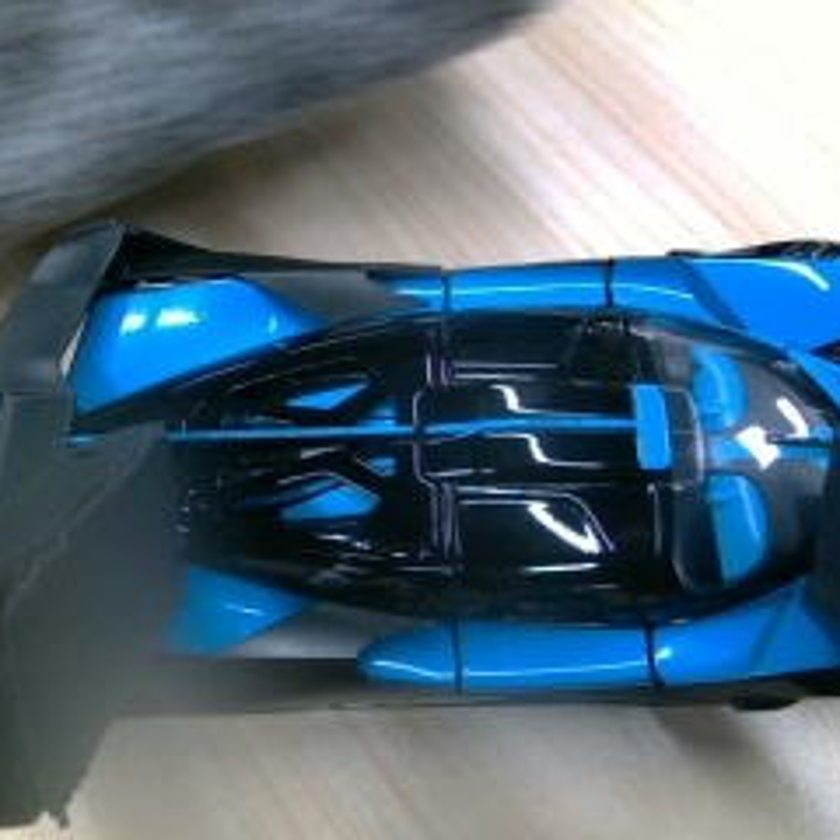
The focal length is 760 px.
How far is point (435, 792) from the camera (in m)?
0.112
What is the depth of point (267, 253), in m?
0.148
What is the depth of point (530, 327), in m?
0.106
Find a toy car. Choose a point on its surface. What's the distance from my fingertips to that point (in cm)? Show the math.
Where the fingertips would meet: at (485, 463), depth ≈ 11.2 cm
Toy car: at (502, 453), depth ≈ 9.4 cm
Forward = object depth − fingertip depth = 9.4 − 11.2 = -1.8 cm
Right of the fingertips ≈ 0.1 cm
Down from the fingertips ≈ -0.2 cm
Total distance = √(forward² + right² + down²) = √((-1.8)² + 0.1² + (-0.2)²) = 1.8 cm
